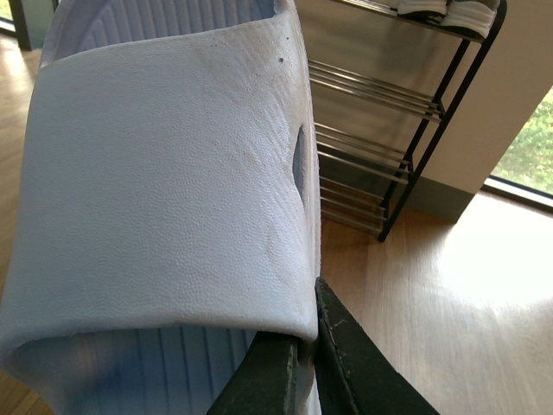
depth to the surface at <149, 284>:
2.5 inches
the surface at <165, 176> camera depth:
2.7 inches
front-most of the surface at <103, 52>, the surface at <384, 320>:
the surface at <103, 52>
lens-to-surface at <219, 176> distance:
2.8 inches
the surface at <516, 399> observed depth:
25.6 inches
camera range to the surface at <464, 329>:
29.6 inches
